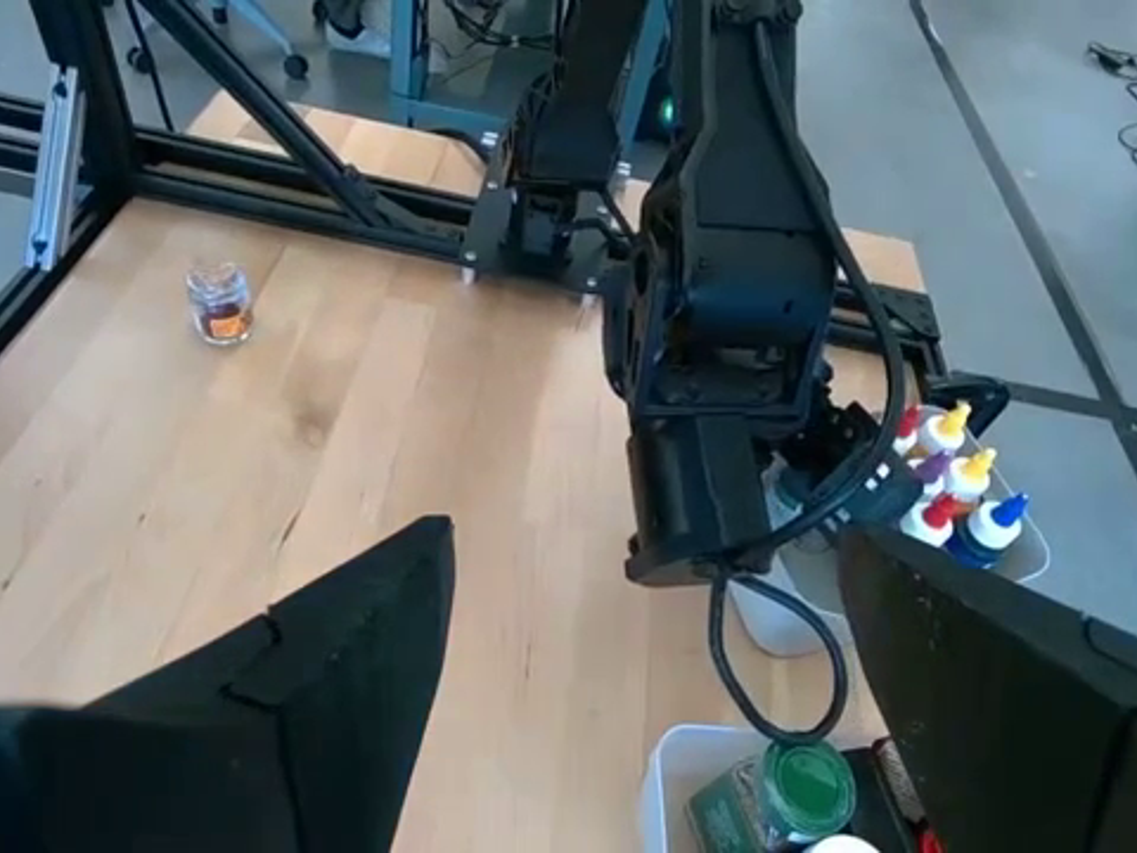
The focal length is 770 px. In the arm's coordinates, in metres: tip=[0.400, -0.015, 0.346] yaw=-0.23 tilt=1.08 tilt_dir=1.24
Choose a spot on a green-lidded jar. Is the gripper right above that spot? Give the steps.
Green-lidded jar: pixel (780, 802)
Spot straight below the gripper: below the picture
Gap right in the picture ≈ 0.123 m
Gap up in the picture ≈ 0.037 m
Picture right, in the arm's axes = (cos(yaw), sin(yaw)) = (cos(-0.23), sin(-0.23)) = (0.974, -0.228)
Picture up, in the arm's axes = (-sin(yaw), cos(yaw)) = (0.228, 0.974)
Move = gap right × picture right + gap up × picture up = 0.123 × (0.974, -0.228) + 0.037 × (0.228, 0.974) = (0.128, 0.008) m
Target = tip + move = (0.400, -0.015) + (0.128, 0.008) = (0.528, -0.007) m
Distance to move = √(0.128² + 0.008²) = 0.128 m
Lined up (within 0.02 m)? 0.128 ≥ 0.02, so no
